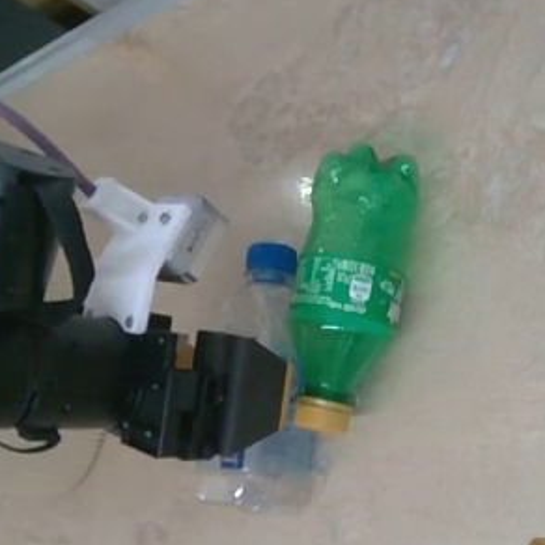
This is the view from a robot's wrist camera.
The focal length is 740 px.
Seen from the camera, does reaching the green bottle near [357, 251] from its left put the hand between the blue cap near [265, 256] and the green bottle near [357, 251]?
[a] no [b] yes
b
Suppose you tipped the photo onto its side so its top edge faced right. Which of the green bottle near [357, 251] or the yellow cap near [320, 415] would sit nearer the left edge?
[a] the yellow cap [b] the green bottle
a
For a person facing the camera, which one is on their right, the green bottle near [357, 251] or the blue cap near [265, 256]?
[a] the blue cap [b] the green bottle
a
